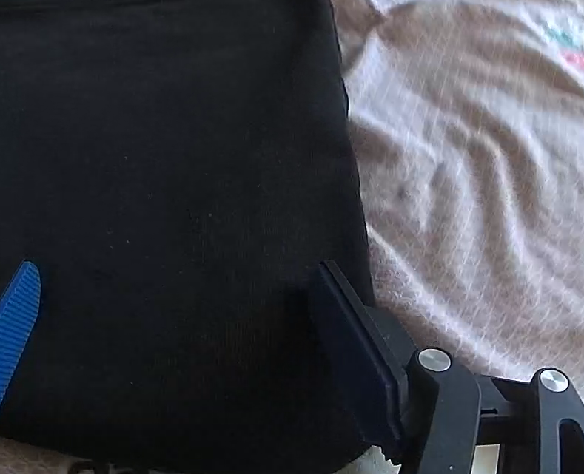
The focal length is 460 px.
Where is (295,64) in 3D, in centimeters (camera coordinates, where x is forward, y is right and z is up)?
(16.6, 0.3, 6.5)

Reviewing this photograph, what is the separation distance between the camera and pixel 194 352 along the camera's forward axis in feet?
0.362

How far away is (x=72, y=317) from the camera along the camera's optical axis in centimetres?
10.9

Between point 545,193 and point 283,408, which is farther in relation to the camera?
point 545,193

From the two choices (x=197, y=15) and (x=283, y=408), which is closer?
(x=283, y=408)

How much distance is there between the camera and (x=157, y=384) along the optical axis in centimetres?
10.5

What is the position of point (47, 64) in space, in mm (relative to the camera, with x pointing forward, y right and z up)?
(161, -101, 71)

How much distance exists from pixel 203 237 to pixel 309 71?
80 millimetres

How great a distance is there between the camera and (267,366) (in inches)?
4.38

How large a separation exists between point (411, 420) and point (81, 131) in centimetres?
13.3

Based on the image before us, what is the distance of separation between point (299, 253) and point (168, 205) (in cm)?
4.1

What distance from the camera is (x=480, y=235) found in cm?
15.3

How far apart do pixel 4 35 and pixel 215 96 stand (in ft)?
0.407

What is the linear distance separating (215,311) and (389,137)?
103mm

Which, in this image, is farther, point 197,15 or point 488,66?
point 488,66

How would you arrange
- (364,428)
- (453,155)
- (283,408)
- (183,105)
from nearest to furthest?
(364,428)
(283,408)
(183,105)
(453,155)

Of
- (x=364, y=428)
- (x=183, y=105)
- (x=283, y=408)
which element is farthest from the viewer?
(x=183, y=105)

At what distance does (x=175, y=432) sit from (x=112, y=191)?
7.4cm

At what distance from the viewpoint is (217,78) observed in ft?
0.529

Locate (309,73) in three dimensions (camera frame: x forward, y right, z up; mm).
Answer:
(164, 8, 61)

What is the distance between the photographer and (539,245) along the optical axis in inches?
5.93

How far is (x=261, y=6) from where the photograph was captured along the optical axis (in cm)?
19.0

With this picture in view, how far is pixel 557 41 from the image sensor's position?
9.17 inches
